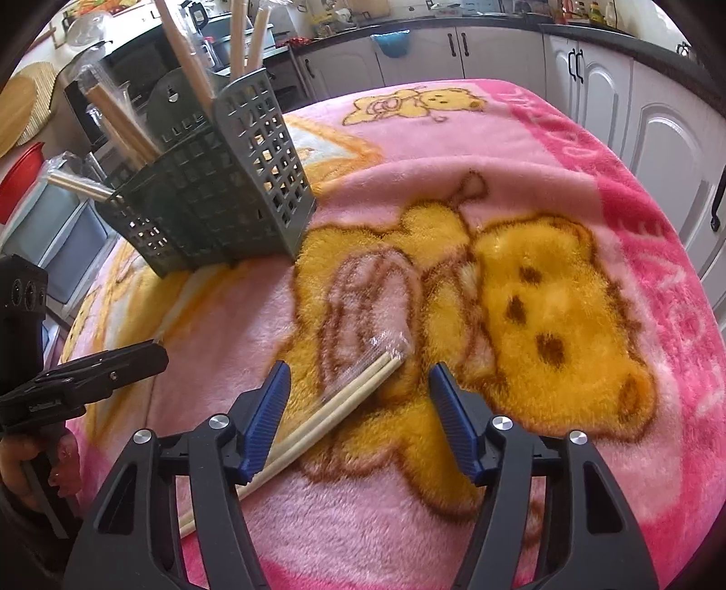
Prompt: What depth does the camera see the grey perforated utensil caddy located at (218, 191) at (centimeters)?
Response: 14.7 cm

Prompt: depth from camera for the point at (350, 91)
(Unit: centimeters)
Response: 120.1 cm

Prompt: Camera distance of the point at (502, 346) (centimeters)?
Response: 11.6 cm

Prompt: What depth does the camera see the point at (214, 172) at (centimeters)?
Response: 13.4 cm

